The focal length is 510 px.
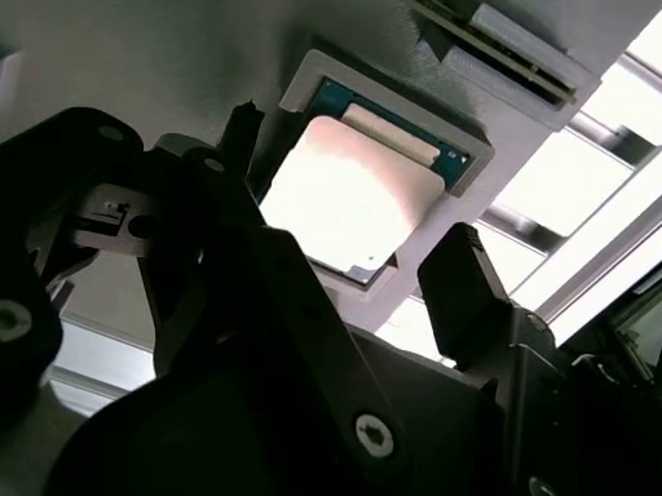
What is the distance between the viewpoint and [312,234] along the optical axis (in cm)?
15.3

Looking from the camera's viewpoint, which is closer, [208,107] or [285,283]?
[285,283]

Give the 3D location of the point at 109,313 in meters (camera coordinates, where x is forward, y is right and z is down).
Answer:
(0.192, -0.085, 0.025)

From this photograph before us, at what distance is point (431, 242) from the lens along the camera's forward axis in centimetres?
17.2

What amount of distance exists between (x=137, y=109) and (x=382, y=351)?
0.331 feet

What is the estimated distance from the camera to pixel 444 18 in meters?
0.11

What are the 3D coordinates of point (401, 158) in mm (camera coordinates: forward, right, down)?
(138, 19, -24)

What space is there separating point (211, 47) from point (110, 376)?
0.523 ft

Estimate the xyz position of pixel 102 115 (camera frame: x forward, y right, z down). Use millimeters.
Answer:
(106, -49, -29)

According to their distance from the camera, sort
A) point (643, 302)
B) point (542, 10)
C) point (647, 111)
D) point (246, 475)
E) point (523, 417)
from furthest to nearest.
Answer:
point (643, 302), point (647, 111), point (542, 10), point (523, 417), point (246, 475)

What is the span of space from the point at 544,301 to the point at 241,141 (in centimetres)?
13.3

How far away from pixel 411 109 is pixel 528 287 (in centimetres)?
9.6

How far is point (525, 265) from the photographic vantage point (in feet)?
0.62

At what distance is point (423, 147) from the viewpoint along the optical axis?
13.9 centimetres

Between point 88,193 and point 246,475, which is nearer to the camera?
point 246,475

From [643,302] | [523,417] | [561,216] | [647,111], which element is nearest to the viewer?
[523,417]

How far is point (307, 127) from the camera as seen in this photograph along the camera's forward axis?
132mm

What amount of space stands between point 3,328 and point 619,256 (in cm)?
19.0

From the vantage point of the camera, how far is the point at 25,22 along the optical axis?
0.13 metres

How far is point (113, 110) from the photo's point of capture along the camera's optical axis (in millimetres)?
142

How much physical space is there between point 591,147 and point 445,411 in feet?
0.37

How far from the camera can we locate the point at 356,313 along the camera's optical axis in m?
0.19

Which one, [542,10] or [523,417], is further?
[542,10]
